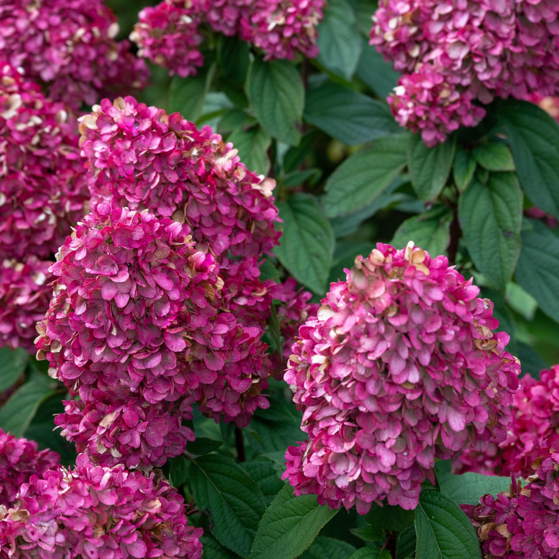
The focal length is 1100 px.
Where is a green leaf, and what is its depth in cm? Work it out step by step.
Pixel: (493, 226)
Opposite edges: (491, 175), (496, 289)
Size in the image = √((496 − 491)² + (289 − 175)²) = 114 px
Physical size ≈ 8.5 cm
Depth = focal length × physical size / size in the image = 1100 × 8.5 / 114 = 82.0 cm
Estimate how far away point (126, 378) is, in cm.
61.4
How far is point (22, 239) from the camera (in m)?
0.812
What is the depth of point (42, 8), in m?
0.922
